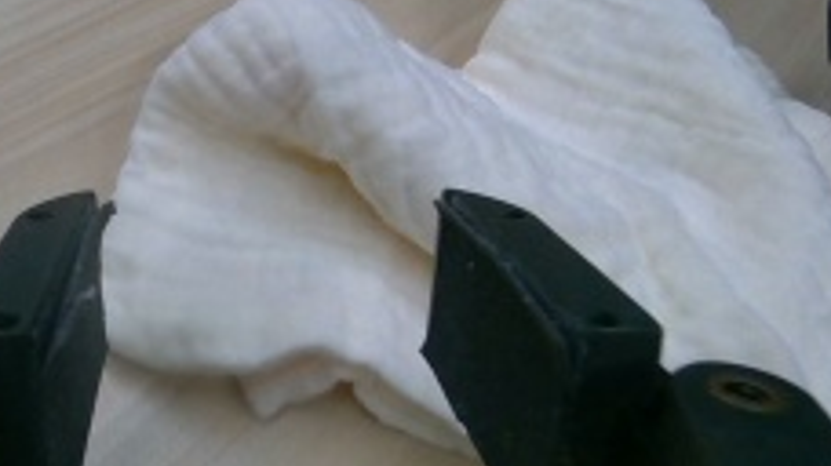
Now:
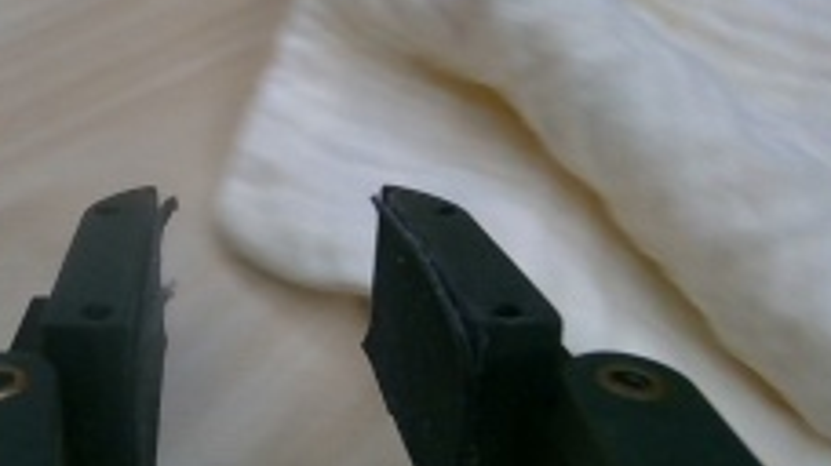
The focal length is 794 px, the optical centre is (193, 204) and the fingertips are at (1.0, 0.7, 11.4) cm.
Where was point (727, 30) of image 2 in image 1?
[571, 71]
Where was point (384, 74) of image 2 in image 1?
[237, 156]
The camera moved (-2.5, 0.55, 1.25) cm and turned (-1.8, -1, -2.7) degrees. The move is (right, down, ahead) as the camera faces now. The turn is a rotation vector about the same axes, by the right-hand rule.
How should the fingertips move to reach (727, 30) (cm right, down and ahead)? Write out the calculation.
Same point in image 1: (571, 71)
Lens distortion: small
Without the rotation = (571, 71) rotated by (1.8, 1, 2.7) degrees = (597, 63)
Parallax in x = 597 - 727 = -130 px
Pixels from centre = 597 - 193 = 404 px
Depth = (focal length * move right - pixels from centre * move ahead) / parallax = (794 * (-2.5) - 404 * 1.25) / (-130) = (-1985 - 505) / (-130) = -2490 / (-130) = 19.2 cm
Right of the camera: about 13.1 cm
Down from the camera: about -4.2 cm
From the fingertips = (right, down, depth) - fingertips = (13.1, -4.2, 19.2) - (1.0, 0.7, 11.4) = (12.1, -4.9, 7.8) cm
Between the fingers? no
